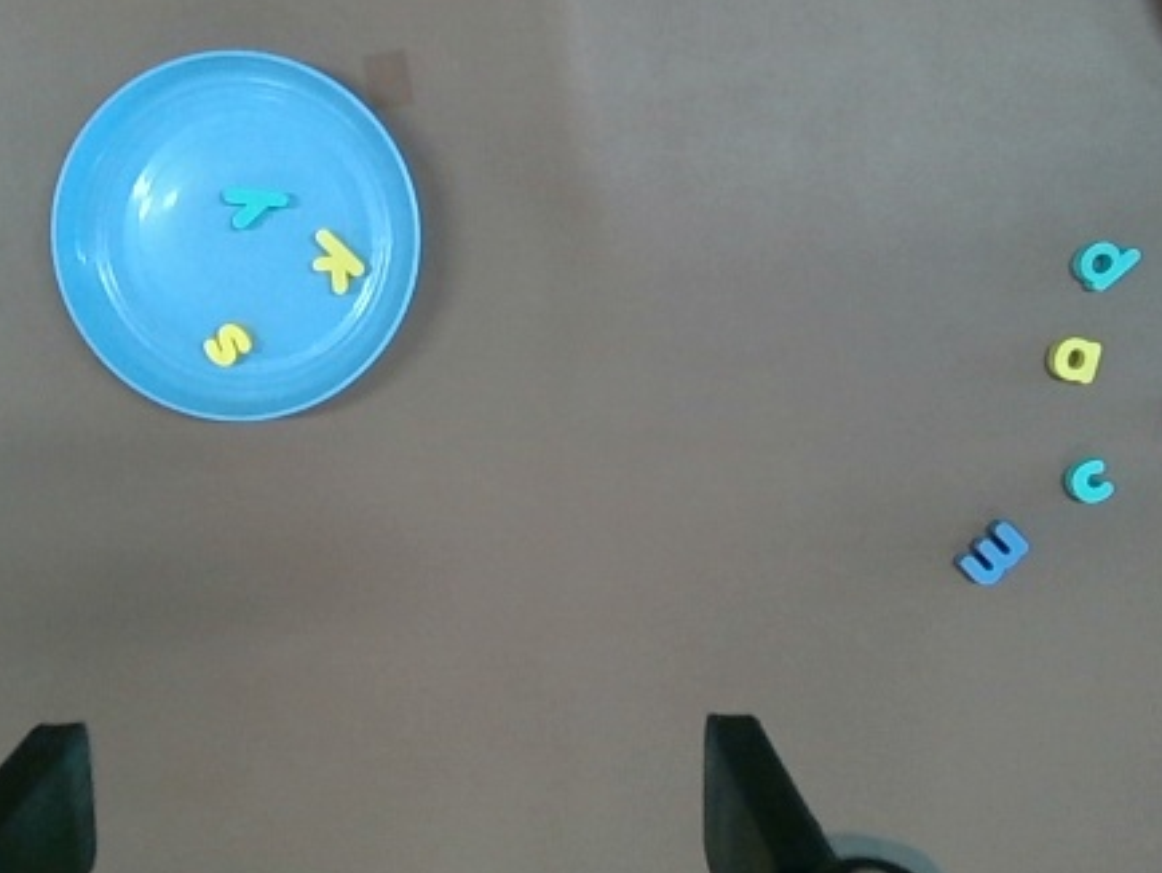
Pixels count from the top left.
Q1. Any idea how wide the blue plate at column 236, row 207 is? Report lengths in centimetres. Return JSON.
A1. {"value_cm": 19.7}

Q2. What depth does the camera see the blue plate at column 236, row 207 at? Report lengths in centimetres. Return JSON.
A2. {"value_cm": 57.2}

